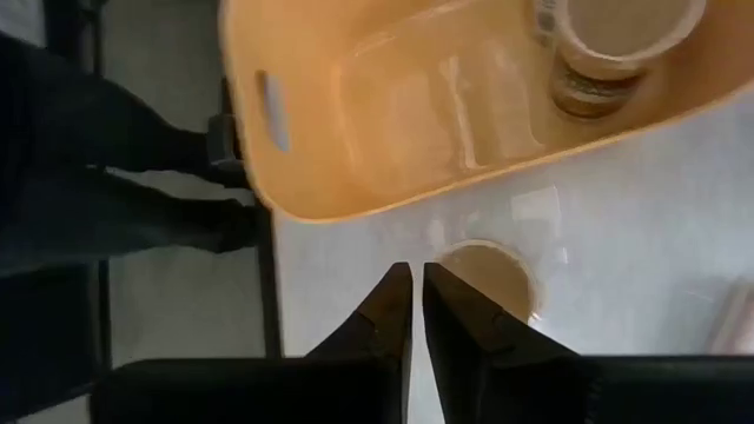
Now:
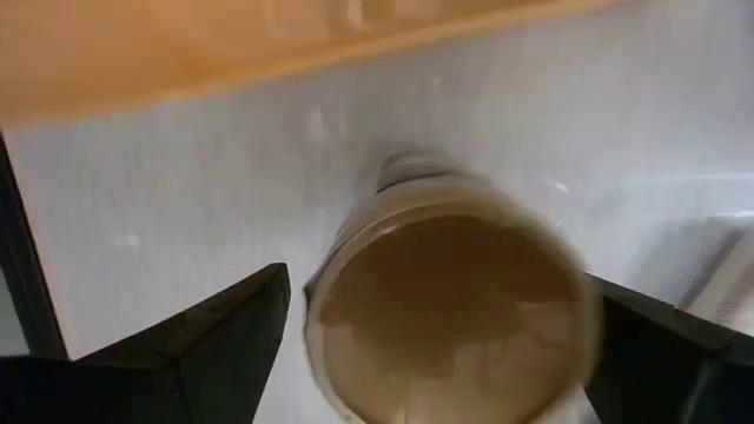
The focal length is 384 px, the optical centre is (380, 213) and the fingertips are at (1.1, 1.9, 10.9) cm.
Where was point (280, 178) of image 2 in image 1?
[411, 258]
